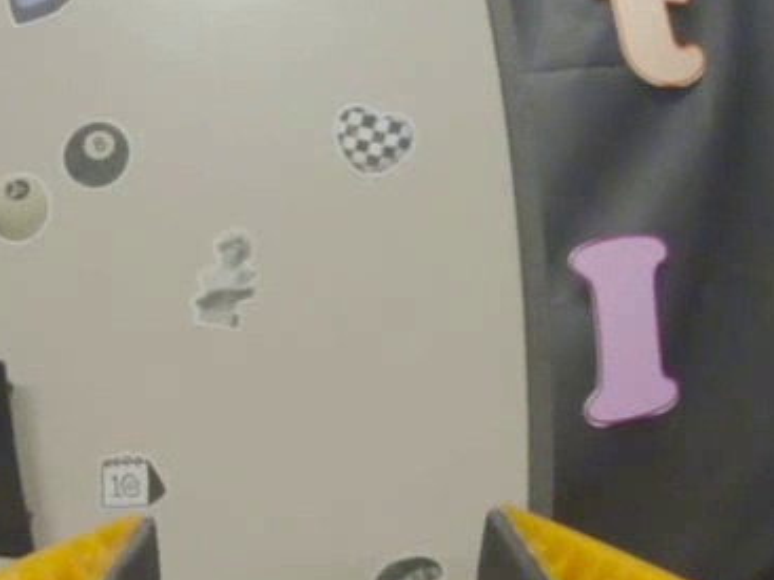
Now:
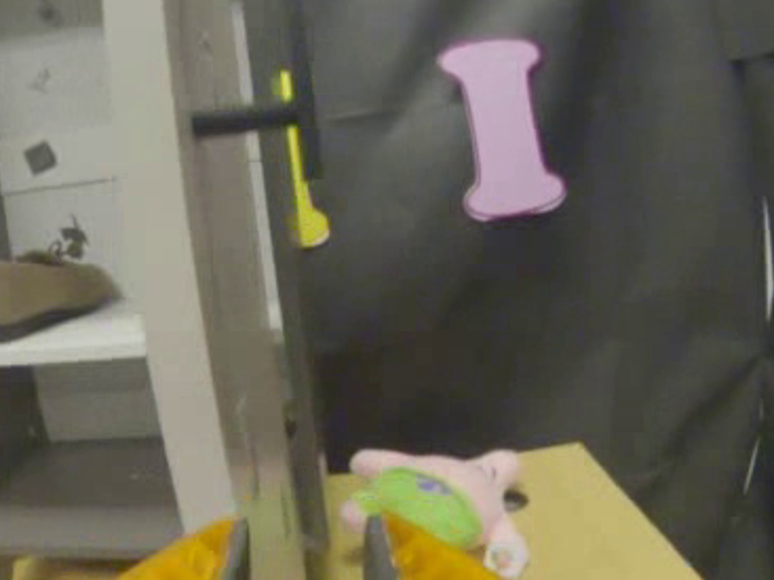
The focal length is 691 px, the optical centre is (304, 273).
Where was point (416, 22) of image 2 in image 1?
[544, 208]
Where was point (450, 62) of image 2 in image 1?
[581, 261]
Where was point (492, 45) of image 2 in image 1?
[623, 242]
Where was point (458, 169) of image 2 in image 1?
[579, 374]
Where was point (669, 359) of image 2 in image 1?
[746, 540]
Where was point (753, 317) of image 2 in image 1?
out of view
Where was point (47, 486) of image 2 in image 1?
out of view
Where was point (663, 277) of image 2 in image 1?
[752, 465]
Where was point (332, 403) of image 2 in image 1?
out of view
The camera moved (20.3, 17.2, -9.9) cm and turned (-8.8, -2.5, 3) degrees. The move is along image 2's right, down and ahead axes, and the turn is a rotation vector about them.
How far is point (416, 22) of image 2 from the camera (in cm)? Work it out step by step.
Same point in image 1: (544, 208)
Lens distortion: too large to triangulate
Depth by eye: about 99.1 cm
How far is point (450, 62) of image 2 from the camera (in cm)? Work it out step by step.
Same point in image 1: (581, 261)
Lens distortion: too large to triangulate
Depth by eye: about 99.3 cm
